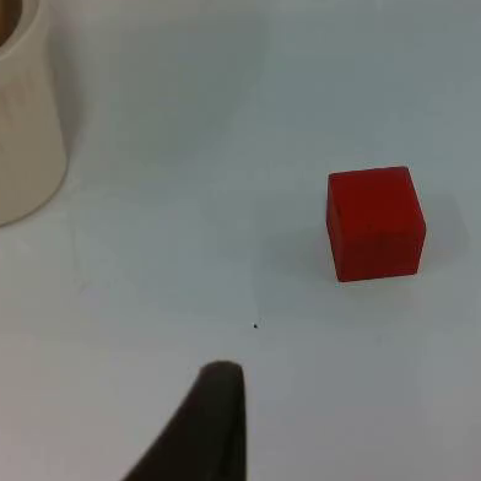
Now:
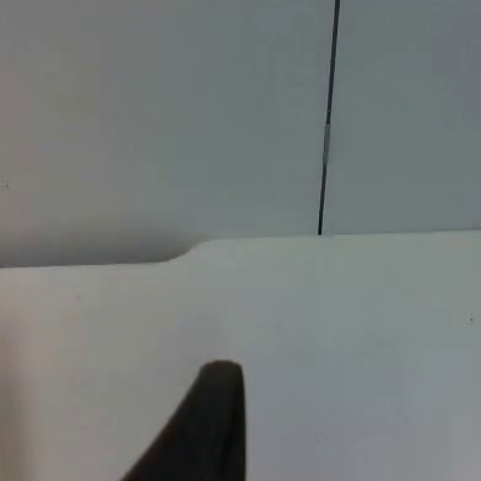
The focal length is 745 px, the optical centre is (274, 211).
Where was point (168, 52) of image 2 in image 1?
out of view
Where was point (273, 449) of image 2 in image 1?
[319, 80]
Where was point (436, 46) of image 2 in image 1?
out of view
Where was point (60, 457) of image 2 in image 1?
[111, 81]
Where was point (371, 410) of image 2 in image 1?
[419, 53]
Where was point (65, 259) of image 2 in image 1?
out of view
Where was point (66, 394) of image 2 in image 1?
[116, 38]
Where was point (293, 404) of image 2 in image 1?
[340, 48]
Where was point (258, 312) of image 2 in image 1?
out of view
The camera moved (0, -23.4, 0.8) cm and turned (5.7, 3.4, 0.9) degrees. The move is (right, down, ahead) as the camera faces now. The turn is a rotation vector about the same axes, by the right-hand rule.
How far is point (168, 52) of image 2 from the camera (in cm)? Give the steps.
In image 1: out of view, so can't triangulate
Depth ≈ 59.0 cm
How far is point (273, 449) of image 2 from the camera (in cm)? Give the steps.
In image 1: (319, 80)
Lens distortion: small
With the camera's turn undone = (319, 80) rotated by (-5.7, -3.4, -0.9) degrees = (273, 155)
Parallax in y = 155 - 449 = -294 px
Pixels from centre = 155 - 211 = -56 px
Depth = (focal length * move down - pixels from centre * move ahead) / parallax = (745 * (-23.4) - (-56) * 0.8) / (-294) = (-17433 - (-44.8)) / (-294) = -17388.2 / (-294) = 59.1 cm
